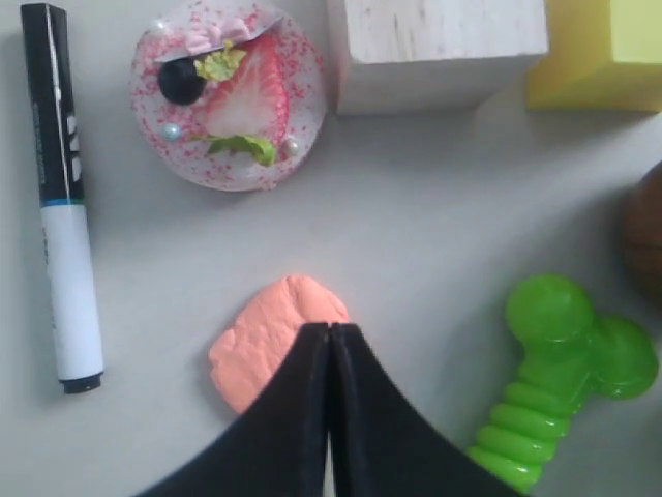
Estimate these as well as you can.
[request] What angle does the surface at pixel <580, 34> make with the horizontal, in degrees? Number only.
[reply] 88
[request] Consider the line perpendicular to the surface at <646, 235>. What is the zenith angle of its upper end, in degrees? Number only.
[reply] 89
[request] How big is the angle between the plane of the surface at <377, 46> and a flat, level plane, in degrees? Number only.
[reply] 2
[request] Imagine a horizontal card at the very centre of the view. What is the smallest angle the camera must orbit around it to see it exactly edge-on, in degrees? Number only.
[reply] 87
